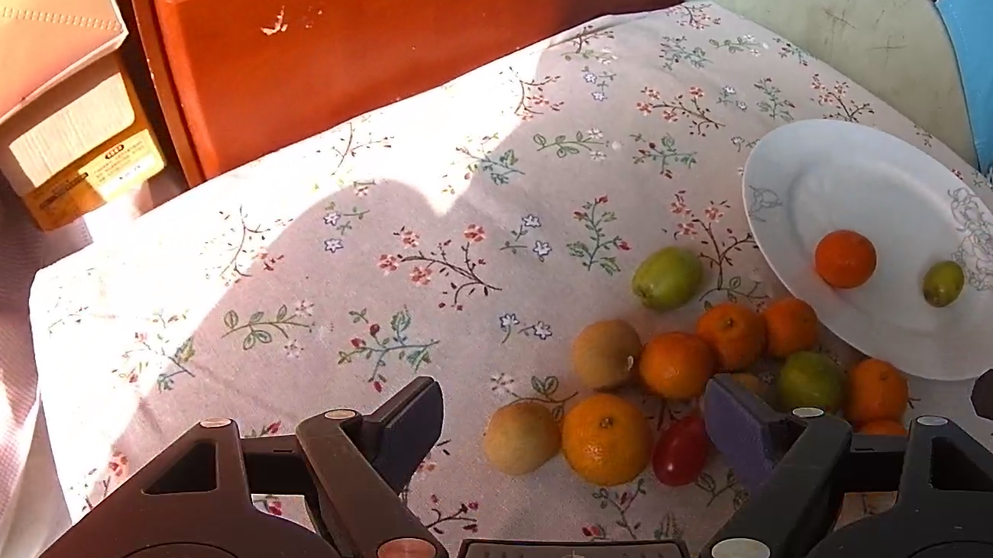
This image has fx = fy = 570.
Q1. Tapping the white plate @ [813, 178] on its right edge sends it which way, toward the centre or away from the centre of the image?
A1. Toward the centre.

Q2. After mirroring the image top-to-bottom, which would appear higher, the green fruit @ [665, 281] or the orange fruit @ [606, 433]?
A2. The orange fruit.

